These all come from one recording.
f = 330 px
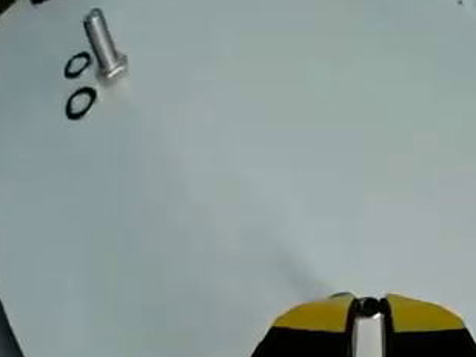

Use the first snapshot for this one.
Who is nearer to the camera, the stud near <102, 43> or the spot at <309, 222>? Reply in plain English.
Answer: Comparing the stud near <102, 43> with the spot at <309, 222>, the nearer to the camera is the spot at <309, 222>.
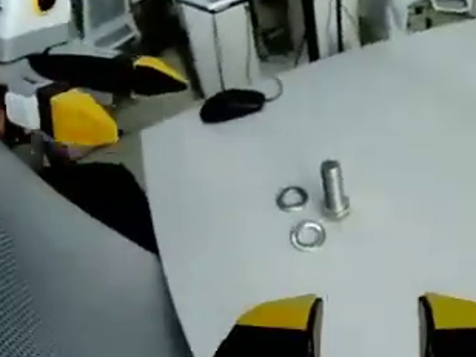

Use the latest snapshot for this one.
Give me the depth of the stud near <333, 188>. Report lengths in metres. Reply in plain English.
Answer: Along the camera's viewing axis, the stud near <333, 188> is 0.295 m out.
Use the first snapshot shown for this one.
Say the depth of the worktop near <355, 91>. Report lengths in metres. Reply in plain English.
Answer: Along the camera's viewing axis, the worktop near <355, 91> is 0.243 m out.
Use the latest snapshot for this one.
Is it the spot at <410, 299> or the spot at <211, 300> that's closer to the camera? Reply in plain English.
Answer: Comparing how far the spot at <410, 299> and the spot at <211, 300> are from the camera, the nearer is the spot at <410, 299>.
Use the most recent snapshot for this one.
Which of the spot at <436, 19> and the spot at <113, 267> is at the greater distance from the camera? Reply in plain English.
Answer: Ranking the spot at <436, 19> and the spot at <113, 267> by depth, the farther comes out as the spot at <436, 19>.
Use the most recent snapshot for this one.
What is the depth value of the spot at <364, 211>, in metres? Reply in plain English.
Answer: The estimated depth of the spot at <364, 211> from the camera is 0.317 m.
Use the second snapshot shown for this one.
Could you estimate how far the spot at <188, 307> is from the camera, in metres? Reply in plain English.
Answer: The depth at the spot at <188, 307> is 0.301 m.
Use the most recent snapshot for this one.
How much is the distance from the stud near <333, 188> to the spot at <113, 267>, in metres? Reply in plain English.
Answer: The distance separating the stud near <333, 188> and the spot at <113, 267> is roughly 0.226 m.
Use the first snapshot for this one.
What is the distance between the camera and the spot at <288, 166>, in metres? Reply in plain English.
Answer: Looking through the camera, the spot at <288, 166> is about 0.220 m away.
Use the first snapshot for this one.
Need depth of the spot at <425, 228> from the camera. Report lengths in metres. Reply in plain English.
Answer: The distance from the camera to the spot at <425, 228> is 0.188 m.
